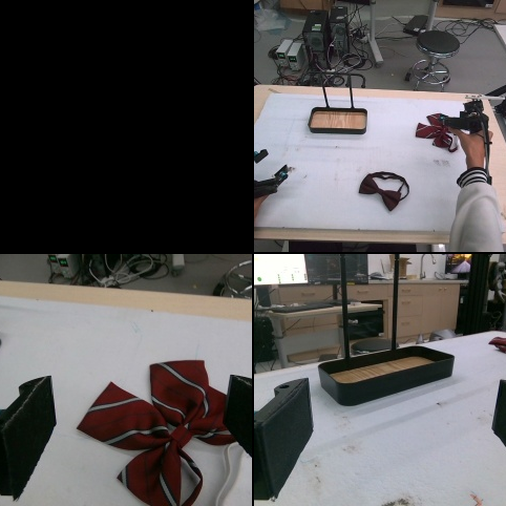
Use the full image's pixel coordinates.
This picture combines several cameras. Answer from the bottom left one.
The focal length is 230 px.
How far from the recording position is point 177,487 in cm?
17.9

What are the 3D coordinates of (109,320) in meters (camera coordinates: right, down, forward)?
(-0.023, -0.084, 0.323)

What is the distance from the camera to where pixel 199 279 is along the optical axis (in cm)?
139.9

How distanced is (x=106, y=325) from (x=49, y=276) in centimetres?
161.3

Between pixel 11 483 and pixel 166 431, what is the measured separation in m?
0.163

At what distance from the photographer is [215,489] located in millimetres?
190

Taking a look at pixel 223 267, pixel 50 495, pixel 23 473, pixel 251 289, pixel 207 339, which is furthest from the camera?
pixel 223 267

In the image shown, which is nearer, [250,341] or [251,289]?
[250,341]

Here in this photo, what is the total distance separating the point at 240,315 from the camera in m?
0.326

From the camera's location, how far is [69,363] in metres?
0.288

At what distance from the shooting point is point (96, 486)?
0.203 meters

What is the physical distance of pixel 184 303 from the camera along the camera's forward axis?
35.7cm

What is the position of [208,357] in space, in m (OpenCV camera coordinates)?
(0.094, -0.026, 0.265)

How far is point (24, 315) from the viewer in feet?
1.179

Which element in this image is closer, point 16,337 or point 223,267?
point 16,337

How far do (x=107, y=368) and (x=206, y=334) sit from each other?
0.129 meters

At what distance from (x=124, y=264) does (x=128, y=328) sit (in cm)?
145.2
